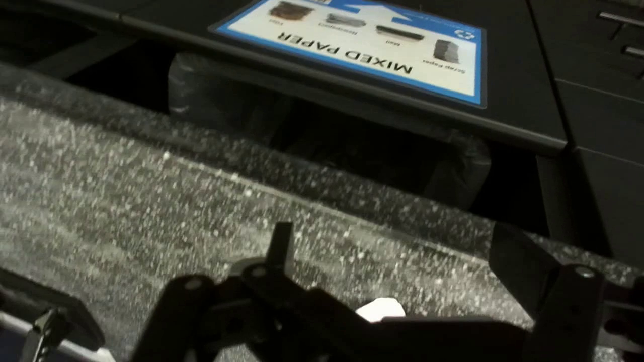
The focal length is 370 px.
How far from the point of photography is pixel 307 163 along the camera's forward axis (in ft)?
0.753

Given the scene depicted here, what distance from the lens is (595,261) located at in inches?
8.07

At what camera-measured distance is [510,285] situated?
0.138 m

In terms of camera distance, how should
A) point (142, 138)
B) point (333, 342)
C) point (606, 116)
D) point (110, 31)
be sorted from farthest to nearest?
point (110, 31)
point (606, 116)
point (142, 138)
point (333, 342)

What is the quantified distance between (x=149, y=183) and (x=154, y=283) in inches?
5.82

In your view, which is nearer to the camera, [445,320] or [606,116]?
[445,320]

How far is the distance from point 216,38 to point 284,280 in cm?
33.3

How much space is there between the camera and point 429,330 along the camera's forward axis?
92mm

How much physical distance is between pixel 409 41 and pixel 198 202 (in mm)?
316

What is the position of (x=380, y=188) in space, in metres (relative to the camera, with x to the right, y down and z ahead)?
(0.035, 0.003, 0.225)

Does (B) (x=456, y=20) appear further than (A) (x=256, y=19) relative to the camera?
Yes

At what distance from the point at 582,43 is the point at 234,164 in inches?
20.81

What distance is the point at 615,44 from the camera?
521 mm

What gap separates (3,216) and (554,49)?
655mm

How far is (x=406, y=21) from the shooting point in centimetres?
48.2

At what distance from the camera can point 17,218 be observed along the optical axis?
0.357 m

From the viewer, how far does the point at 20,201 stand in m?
0.331

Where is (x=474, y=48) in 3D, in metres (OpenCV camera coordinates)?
(0.182, -0.164, 0.446)

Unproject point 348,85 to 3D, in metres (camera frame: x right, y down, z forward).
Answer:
(0.023, -0.093, 0.350)

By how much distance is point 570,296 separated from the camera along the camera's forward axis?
97mm

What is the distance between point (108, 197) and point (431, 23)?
1.420 ft

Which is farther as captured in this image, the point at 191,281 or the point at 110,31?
the point at 110,31

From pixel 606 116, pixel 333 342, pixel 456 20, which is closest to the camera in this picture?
pixel 333 342
